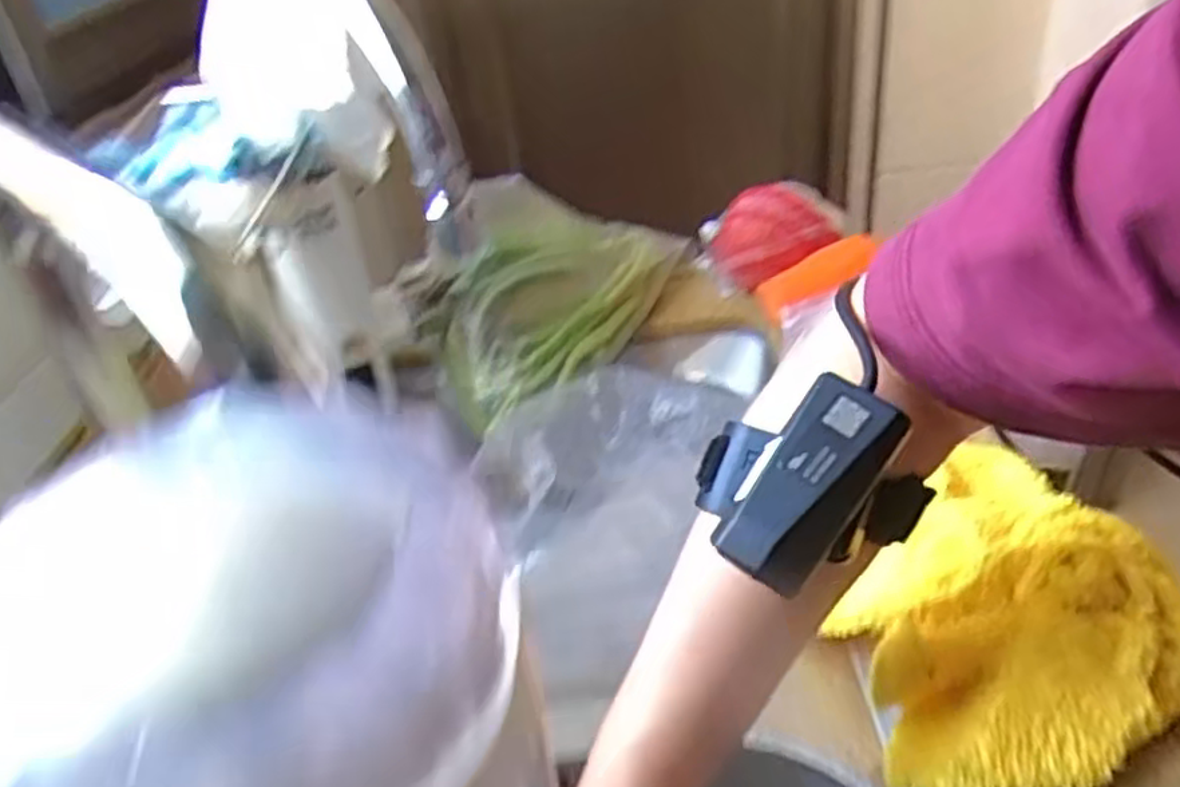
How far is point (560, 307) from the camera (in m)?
0.617
